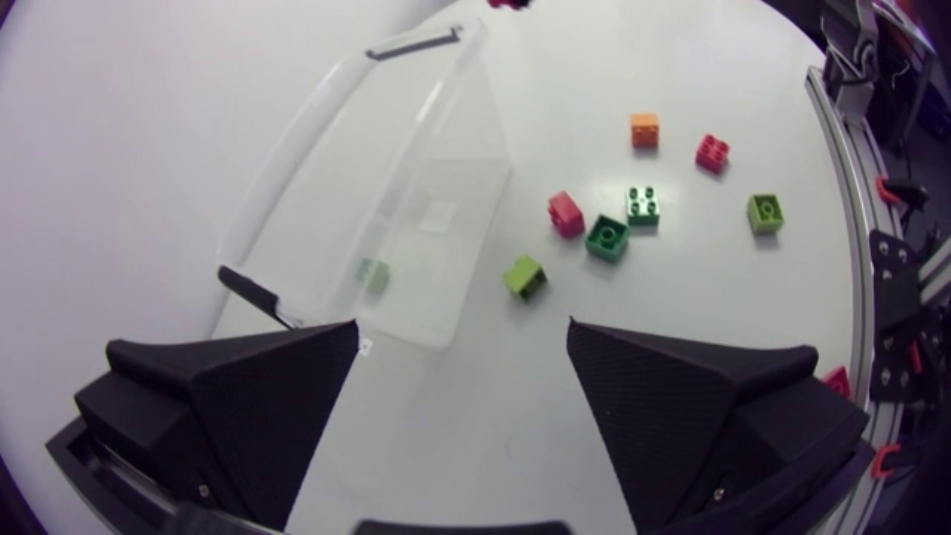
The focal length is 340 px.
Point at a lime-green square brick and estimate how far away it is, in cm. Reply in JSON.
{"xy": [523, 277], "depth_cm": 28.2}
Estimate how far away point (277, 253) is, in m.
0.292
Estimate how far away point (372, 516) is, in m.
0.248
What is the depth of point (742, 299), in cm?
21.5
